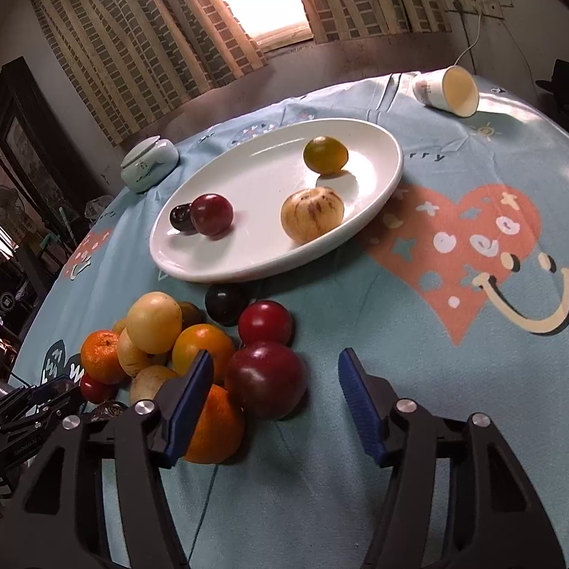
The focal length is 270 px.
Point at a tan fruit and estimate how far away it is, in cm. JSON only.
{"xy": [310, 212], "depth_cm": 16.5}
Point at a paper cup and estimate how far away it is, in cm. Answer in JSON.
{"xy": [449, 89], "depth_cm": 21.4}
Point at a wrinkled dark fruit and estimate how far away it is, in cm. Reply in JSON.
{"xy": [181, 222], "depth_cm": 25.2}
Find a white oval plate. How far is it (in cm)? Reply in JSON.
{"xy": [261, 170], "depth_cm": 30.9}
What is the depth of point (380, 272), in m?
0.161
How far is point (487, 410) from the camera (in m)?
0.087
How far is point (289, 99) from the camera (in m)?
0.454
